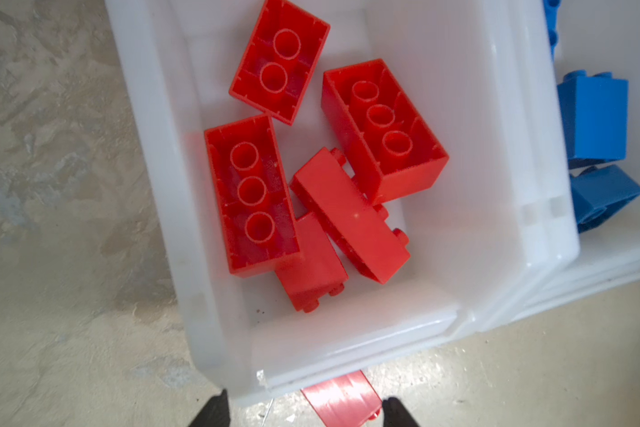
### Is the blue brick at (593, 99) to the right or left of the gripper in the image?
A) right
B) left
A

### Relative position in the image: is the red oblong lego at (290, 35) right or left of the blue brick at (593, 99)?
A) right
B) left
B

### Would the gripper fingertips overshoot the blue brick at (593, 99) given a forward move of 4.7 centimetres?
A) No
B) Yes
A

### Quick one: down or up in the image to get the gripper clear of the red oblong lego at (290, 35)?
A) down
B) up
A

